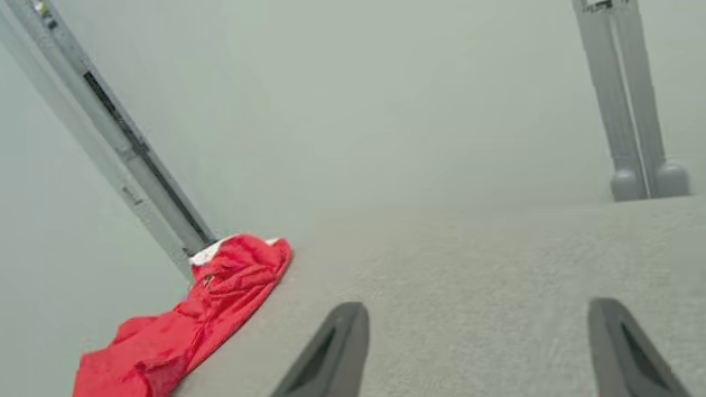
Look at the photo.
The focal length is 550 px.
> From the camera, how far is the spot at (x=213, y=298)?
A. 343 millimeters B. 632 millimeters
B
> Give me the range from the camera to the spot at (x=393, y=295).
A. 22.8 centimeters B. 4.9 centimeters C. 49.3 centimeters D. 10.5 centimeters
C
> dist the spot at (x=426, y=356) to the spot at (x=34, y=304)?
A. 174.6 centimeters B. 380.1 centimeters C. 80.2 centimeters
C
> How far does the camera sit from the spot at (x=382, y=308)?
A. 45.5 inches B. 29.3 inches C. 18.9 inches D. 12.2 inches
C
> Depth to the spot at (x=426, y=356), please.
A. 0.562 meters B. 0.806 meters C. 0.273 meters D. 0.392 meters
D
